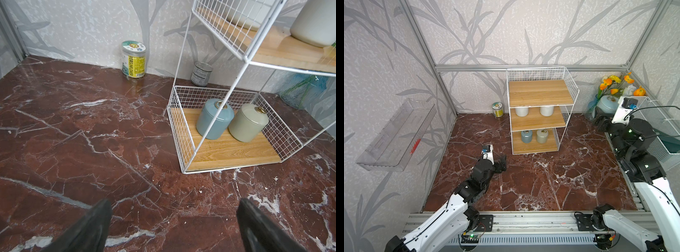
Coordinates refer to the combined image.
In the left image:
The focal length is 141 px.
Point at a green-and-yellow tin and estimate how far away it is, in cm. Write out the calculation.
Position in the image: (132, 59)
Edge pixels: (121, 59), (146, 59)
Apparent span = 146 − 121 = 25 px
True span ≈ 7.9 cm
Distance from the camera = focal length × true span / apparent span = 141 × 7.9 / 25 = 44.6 cm
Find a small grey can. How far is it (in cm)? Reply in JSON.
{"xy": [201, 74], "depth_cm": 53.9}
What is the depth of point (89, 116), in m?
0.352
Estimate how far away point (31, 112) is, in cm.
32.0
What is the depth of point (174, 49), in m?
0.530
